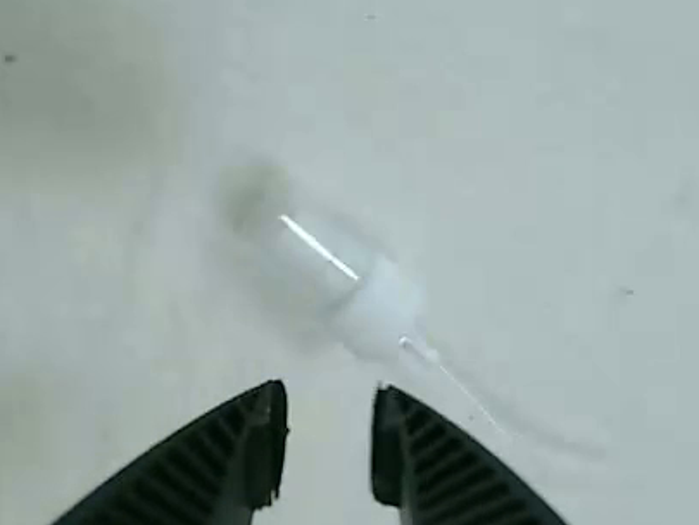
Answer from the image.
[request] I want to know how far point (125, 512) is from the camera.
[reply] Depth: 9.6 centimeters.
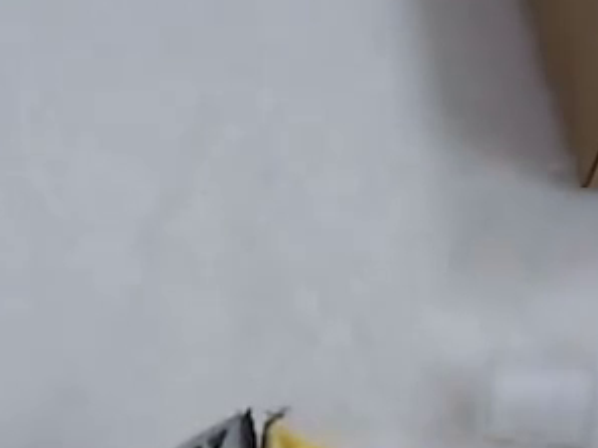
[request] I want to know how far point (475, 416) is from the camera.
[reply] Depth: 20.2 centimeters.
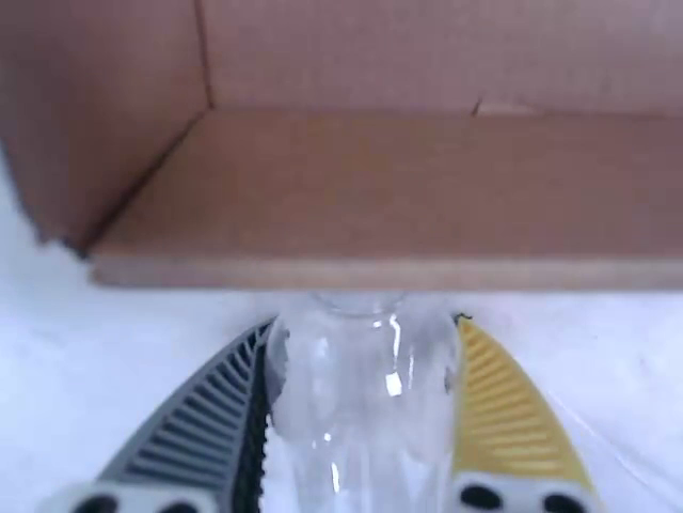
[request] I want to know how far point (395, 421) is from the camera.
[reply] Depth: 10.9 centimeters.
